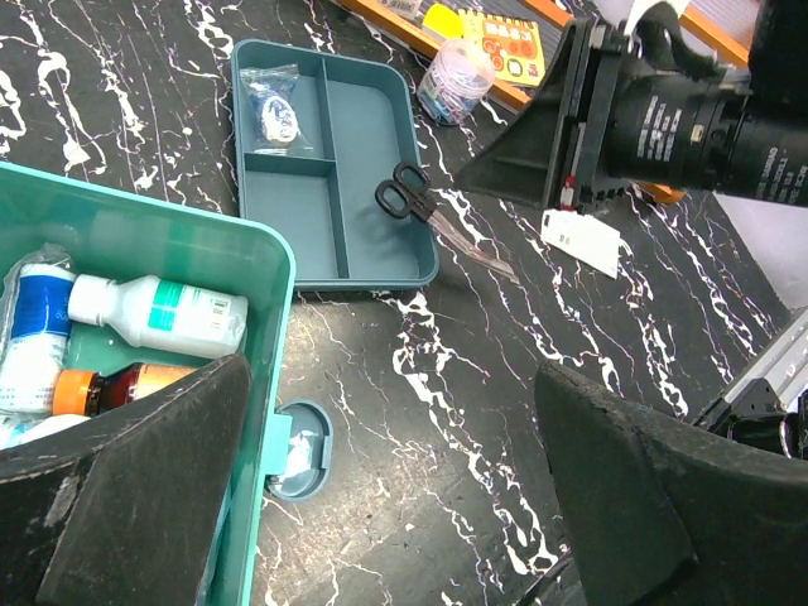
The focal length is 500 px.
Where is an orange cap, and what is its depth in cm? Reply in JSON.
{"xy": [73, 381], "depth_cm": 27.2}
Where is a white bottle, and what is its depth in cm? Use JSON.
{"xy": [160, 314], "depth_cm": 29.5}
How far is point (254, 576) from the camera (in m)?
0.313
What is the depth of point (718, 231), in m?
0.634
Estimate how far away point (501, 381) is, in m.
0.431
